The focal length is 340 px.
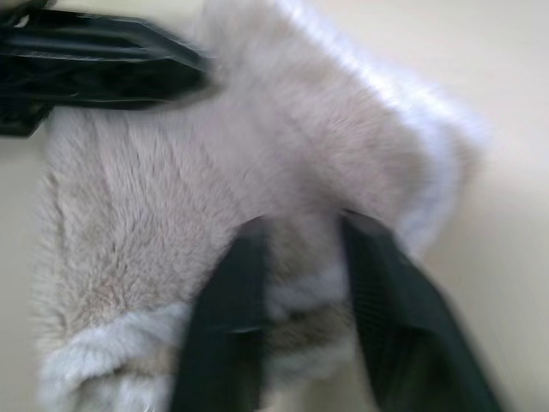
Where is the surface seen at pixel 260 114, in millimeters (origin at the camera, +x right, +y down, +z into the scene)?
(-4, -34, 126)

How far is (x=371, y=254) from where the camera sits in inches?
2.94

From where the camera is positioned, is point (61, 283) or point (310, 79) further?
point (310, 79)

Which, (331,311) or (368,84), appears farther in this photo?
(368,84)

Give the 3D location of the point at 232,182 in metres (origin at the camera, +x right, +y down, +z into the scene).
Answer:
(-0.013, -0.008, 0.112)

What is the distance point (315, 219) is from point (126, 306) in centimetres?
5.8

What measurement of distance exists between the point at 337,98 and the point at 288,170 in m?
0.035

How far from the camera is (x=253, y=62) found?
137mm

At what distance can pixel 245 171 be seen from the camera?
4.51 inches

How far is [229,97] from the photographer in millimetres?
131

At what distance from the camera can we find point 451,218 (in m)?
0.105

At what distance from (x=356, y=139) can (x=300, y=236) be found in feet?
0.130

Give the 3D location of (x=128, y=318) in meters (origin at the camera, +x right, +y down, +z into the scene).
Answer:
(-0.036, 0.029, 0.085)

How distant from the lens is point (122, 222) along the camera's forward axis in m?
0.101

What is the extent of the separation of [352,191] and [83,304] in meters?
0.082

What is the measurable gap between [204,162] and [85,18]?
0.069 metres

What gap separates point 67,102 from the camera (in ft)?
0.406

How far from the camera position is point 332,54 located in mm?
136

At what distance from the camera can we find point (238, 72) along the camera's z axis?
0.136 metres

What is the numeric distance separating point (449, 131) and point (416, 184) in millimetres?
25

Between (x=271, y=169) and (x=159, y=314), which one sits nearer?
(x=159, y=314)
